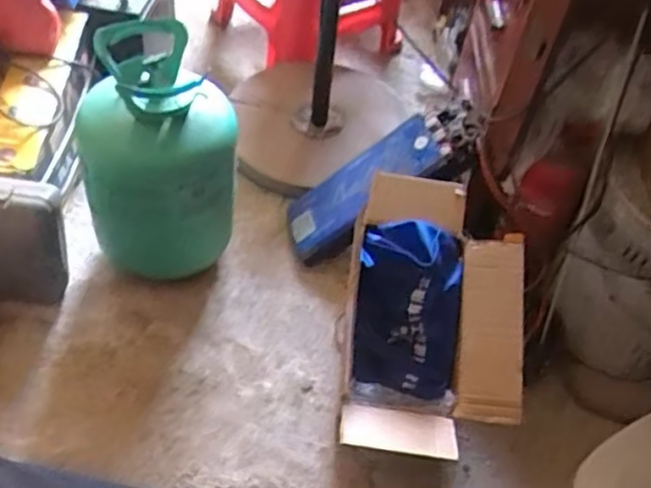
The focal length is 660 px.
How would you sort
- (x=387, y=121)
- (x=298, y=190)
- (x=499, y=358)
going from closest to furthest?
(x=499, y=358), (x=298, y=190), (x=387, y=121)

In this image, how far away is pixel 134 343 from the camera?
104.0 cm

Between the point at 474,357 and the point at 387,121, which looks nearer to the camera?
the point at 474,357

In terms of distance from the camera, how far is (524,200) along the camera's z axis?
40.31 inches

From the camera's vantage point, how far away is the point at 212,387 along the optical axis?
1.03 m

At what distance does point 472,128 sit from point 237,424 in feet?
1.98

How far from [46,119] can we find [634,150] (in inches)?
37.52

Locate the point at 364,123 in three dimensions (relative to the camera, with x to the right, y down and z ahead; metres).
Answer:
(0.090, -0.280, 1.531)

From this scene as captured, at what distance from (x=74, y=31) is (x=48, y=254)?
0.57 meters

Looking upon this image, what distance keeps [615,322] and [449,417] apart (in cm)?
34.5

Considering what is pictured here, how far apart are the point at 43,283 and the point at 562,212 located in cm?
80.9

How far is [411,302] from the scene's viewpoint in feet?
2.94

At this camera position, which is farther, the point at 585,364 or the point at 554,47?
the point at 585,364

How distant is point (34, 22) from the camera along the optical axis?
43.26 inches

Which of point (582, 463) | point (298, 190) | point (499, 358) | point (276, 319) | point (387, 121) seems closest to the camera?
point (499, 358)

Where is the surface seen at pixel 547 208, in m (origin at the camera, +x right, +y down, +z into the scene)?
(0.342, -0.055, 1.021)

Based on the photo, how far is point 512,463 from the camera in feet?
3.27

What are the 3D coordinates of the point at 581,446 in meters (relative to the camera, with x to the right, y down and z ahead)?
(0.403, 0.319, 1.037)

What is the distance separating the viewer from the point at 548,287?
1110mm

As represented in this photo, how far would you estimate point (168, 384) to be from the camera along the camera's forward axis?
102.1 cm

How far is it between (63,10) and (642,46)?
3.504ft

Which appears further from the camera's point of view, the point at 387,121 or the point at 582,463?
the point at 387,121

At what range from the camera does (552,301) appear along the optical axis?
1.11 meters
